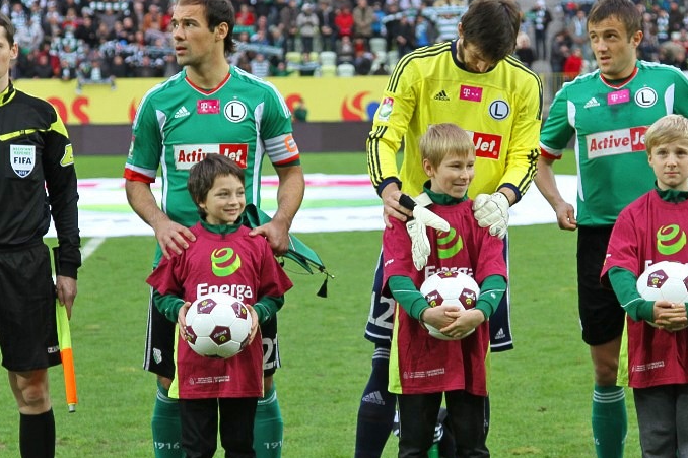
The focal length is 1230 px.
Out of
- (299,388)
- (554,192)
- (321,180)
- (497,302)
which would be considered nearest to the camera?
(497,302)

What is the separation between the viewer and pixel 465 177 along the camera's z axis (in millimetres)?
5265

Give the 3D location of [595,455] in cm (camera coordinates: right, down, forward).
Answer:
(141, 127, 688)

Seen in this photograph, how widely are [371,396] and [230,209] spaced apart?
1174mm

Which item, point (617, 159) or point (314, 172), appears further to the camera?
point (314, 172)

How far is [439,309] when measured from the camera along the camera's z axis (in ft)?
16.6

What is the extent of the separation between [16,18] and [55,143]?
30103mm

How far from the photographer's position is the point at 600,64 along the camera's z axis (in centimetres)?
597

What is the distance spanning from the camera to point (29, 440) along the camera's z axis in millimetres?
5634

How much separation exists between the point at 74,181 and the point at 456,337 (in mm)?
1937

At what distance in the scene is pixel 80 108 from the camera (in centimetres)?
2939

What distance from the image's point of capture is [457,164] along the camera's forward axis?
5246mm

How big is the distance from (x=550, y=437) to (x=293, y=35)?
26376mm

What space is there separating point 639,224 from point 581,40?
27505 millimetres

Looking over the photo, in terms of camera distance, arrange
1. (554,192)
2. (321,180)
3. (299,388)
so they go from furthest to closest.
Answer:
(321,180), (299,388), (554,192)

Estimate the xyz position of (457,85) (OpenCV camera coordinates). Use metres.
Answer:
(0.53, -0.68, 5.80)

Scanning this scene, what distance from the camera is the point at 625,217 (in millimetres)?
5299

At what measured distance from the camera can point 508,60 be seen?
232 inches

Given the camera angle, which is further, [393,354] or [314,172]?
[314,172]

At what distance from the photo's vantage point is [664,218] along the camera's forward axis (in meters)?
5.23

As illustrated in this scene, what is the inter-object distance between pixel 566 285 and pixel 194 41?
724 cm

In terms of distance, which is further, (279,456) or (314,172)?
(314,172)

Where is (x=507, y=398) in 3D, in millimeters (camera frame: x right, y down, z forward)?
(1091, 1128, 8167)
